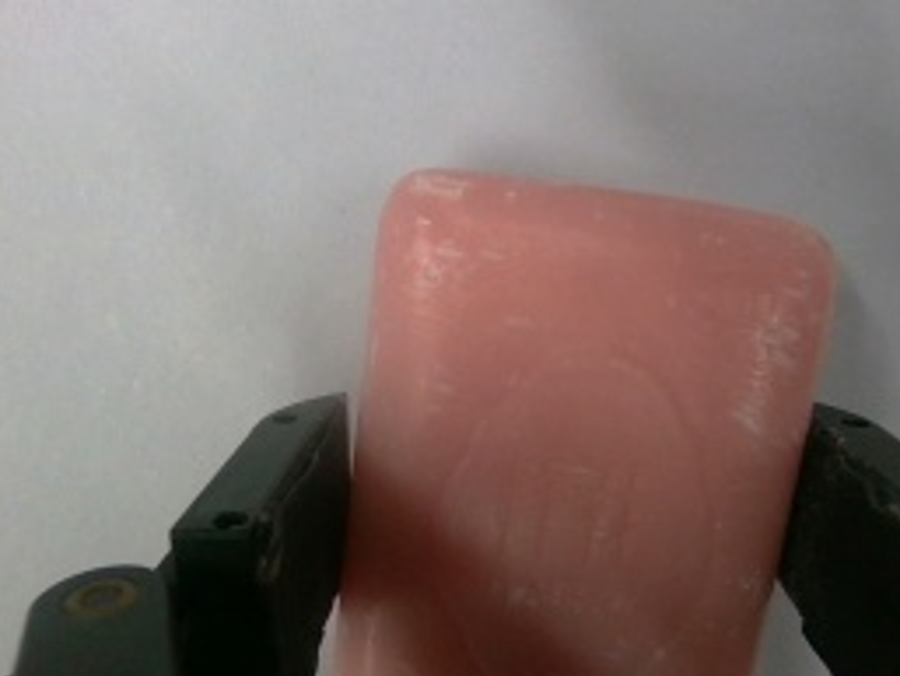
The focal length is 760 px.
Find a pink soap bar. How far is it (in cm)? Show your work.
Position in the image: (600, 320)
Endpoints: (354, 472), (782, 525)
Apparent span = √((782 - 354)² + (525 - 472)²) = 431 px
True span ≈ 4.7 cm
Depth = focal length · true span / apparent span = 760 · 4.7 / 431 = 8.3 cm
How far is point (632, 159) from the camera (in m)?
0.110
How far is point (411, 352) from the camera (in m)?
0.079
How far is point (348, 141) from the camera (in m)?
0.110
